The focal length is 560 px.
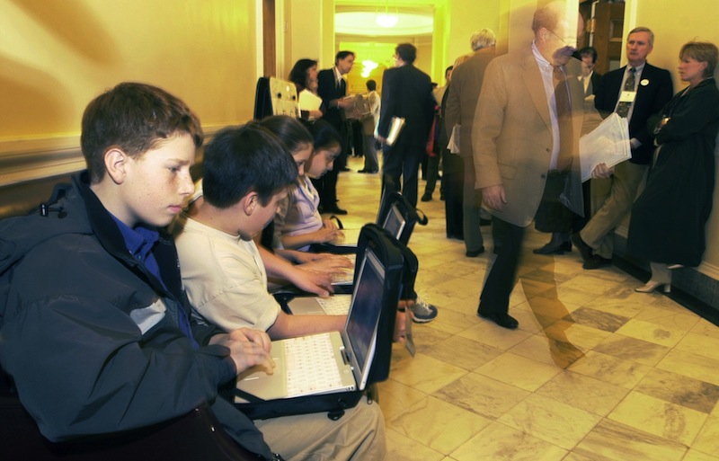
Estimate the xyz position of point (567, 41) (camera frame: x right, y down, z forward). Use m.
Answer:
(0.93, -0.84, 2.51)

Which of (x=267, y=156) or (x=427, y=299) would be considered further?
(x=427, y=299)

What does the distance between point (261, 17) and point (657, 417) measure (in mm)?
4771

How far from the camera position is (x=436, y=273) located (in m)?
4.31

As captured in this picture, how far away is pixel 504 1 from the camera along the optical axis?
346cm

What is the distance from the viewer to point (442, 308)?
11.7 feet

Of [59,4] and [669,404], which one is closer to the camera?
[59,4]

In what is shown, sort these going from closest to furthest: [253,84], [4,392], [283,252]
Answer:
[4,392] < [283,252] < [253,84]

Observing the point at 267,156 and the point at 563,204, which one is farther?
the point at 563,204

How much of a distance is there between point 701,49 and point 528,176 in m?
1.74

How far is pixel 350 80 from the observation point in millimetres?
23062

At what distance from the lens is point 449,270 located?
4.41m

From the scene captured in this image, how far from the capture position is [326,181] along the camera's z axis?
6395 millimetres

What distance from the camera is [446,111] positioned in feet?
16.1

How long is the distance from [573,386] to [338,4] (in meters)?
13.3

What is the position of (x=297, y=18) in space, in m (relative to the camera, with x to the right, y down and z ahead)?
(-0.97, -3.33, 8.83)

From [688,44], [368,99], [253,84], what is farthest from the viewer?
[368,99]

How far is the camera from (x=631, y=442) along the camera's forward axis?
212 cm

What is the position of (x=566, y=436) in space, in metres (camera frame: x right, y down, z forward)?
(0.79, 0.79, 2.15)

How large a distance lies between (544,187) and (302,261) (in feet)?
3.99

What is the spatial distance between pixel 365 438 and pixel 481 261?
3.62 m

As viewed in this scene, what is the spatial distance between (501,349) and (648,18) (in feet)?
10.4

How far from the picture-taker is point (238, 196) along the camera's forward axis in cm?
152
